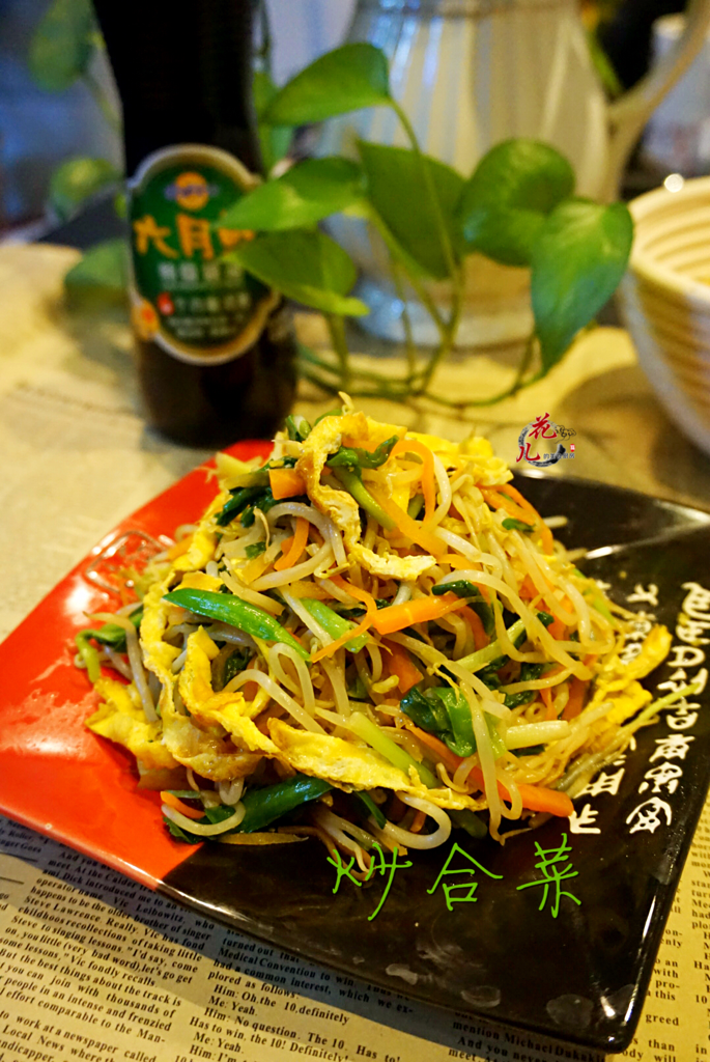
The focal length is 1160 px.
For the bottle label at (193,257), the width is 5 cm.
The bottle label at (193,257) has a depth from the camera of 47 cm.
Physically, the bottle label at (193,257) is about 9 cm in length.
For the stir-fried vegetable dish at (365,651), the width is 17 cm.
Seen from the camera, the pothos plant at (382,195) lies at a depth of 50 cm.
